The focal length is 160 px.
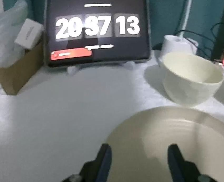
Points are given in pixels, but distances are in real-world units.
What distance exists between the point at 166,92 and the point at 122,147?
171 mm

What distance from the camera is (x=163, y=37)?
41.1cm

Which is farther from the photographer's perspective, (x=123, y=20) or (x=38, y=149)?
(x=123, y=20)

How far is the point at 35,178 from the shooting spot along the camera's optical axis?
0.159 m

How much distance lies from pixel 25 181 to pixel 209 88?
11.40 inches

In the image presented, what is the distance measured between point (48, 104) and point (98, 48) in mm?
162

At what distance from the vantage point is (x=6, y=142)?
198mm

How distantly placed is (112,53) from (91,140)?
21.4 cm

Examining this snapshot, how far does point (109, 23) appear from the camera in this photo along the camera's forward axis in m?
0.349

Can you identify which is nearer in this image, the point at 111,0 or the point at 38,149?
the point at 38,149

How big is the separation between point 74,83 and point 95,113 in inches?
3.82

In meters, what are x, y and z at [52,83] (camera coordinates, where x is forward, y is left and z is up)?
(0.318, 0.124, 0.018)

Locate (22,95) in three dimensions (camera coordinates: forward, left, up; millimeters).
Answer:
(287, 179, -4)

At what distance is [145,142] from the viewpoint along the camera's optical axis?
0.179m

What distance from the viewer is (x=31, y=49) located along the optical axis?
0.301 m

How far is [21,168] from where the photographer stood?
0.550ft

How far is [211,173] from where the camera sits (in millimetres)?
145

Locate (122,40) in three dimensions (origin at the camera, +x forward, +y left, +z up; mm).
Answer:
(359, -22, 116)

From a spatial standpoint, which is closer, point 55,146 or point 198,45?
point 55,146

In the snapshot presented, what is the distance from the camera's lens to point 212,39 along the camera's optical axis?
0.396 metres

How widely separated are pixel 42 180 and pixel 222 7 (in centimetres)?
56.3

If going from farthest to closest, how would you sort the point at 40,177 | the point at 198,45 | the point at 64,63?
the point at 198,45, the point at 64,63, the point at 40,177

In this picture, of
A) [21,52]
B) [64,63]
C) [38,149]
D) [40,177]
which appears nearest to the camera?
[40,177]
